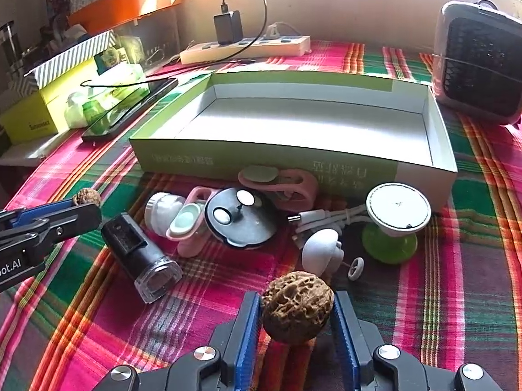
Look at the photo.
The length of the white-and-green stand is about 4.4 cm.
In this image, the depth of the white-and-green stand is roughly 13.1 cm.
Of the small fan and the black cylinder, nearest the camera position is the black cylinder.
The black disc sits 15.4 cm from the camera.
